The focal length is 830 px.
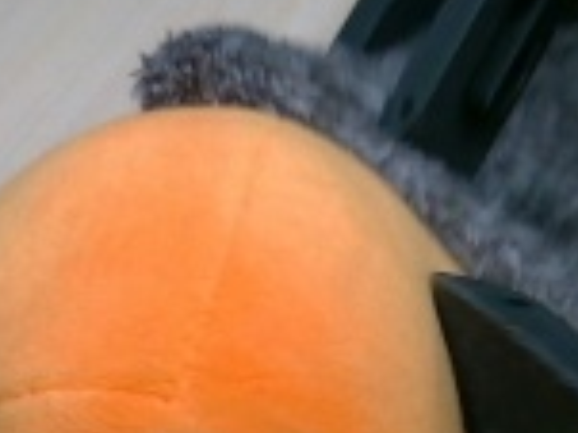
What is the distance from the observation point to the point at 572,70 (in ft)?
0.625

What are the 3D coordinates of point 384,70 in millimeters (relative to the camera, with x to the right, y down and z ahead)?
(17, -28, 169)

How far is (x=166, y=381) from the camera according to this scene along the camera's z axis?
0.257 ft

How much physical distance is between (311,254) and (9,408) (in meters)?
0.036

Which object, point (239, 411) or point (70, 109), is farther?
point (70, 109)

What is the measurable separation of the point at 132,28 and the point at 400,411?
37.4 cm

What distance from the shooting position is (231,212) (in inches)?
3.72

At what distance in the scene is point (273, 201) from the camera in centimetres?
9.7

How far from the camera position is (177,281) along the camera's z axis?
87mm

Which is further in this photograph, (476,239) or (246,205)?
(476,239)

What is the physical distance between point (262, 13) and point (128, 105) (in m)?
0.102

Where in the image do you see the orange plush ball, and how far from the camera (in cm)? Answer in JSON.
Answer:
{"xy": [193, 254], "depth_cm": 8.9}

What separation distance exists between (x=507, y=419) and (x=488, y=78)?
0.084 m

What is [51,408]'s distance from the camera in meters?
0.077

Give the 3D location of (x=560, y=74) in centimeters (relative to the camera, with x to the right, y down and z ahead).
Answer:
(5.5, -2.9, 19.0)

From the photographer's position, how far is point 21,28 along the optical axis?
1.440 ft

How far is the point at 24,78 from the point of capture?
39.1 centimetres

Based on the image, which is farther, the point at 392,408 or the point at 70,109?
the point at 70,109
